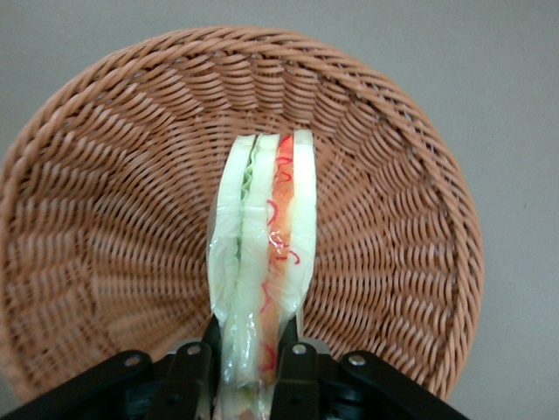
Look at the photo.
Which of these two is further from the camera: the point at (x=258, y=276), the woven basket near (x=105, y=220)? The woven basket near (x=105, y=220).
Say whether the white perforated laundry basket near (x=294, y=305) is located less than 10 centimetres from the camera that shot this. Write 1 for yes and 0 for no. Not in frame.
